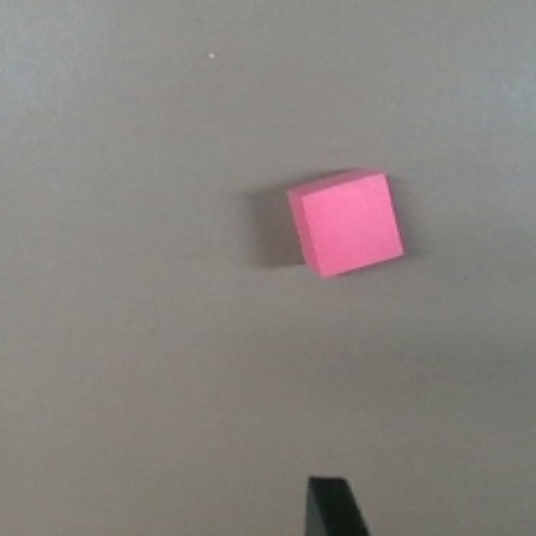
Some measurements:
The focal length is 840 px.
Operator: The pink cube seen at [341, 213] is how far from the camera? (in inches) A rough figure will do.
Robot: 23 inches.
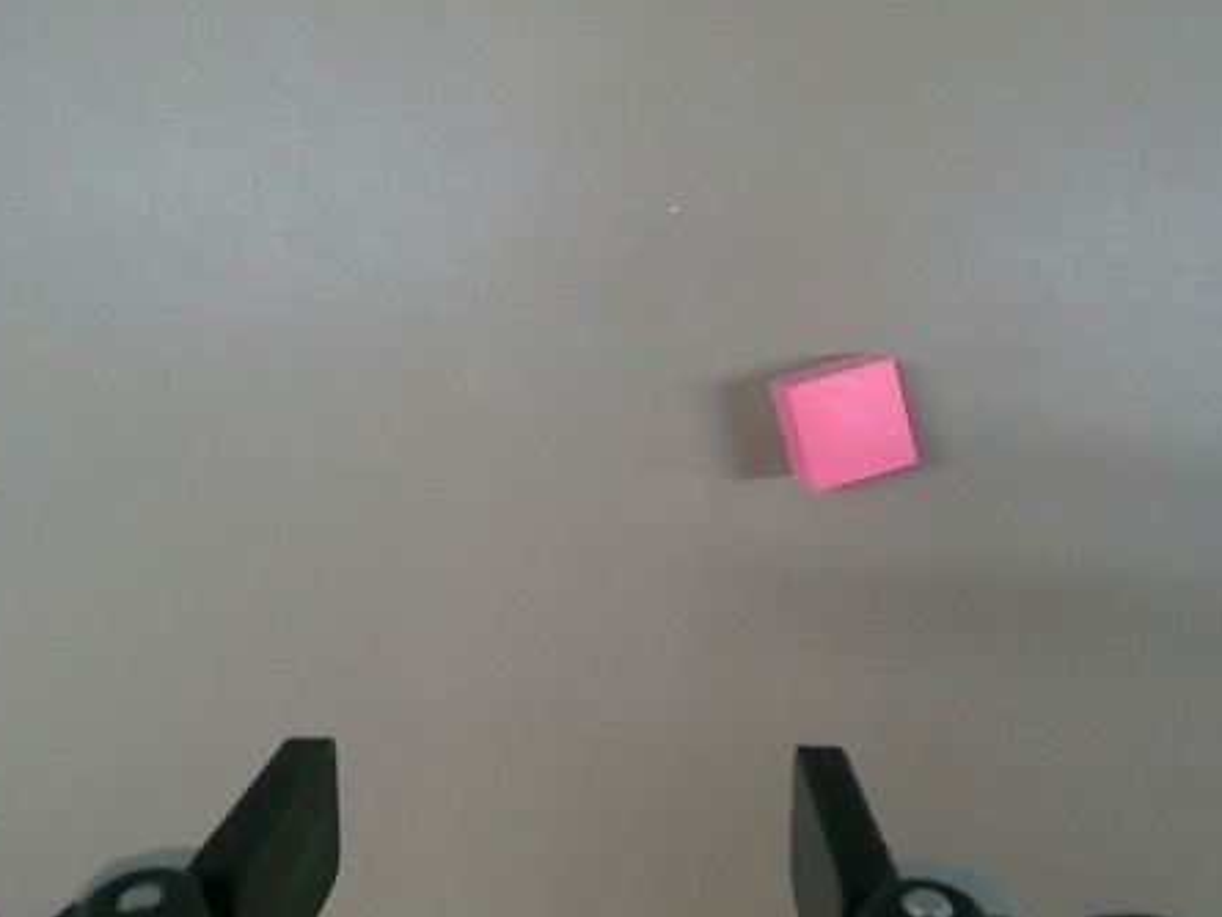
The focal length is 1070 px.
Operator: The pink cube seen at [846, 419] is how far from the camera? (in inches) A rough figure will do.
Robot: 23 inches.
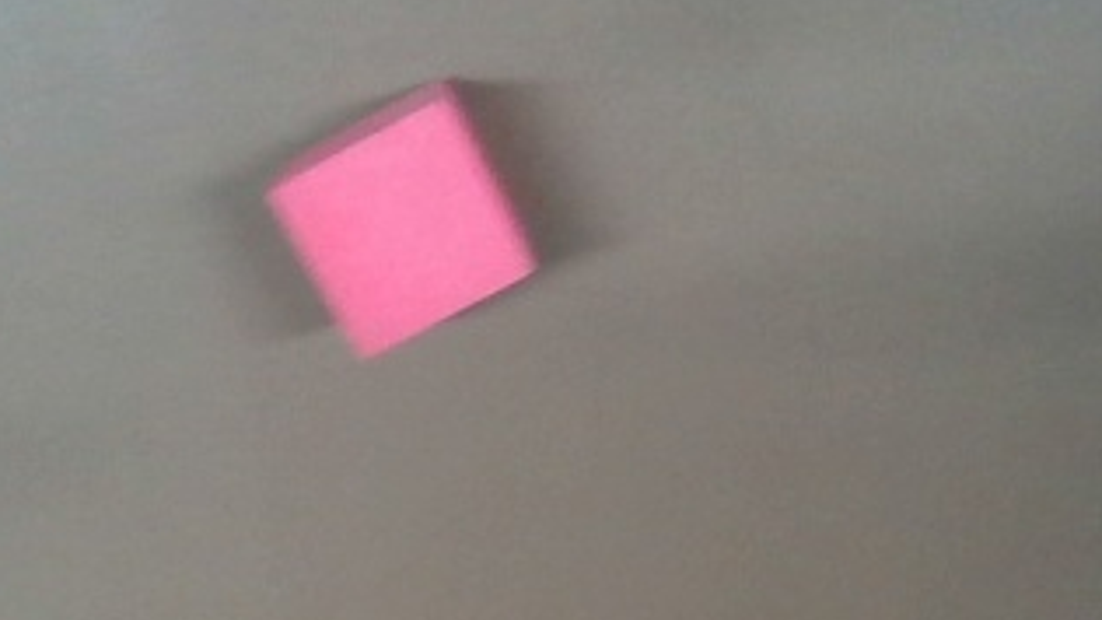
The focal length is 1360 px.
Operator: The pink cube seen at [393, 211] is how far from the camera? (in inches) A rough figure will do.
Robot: 16 inches.
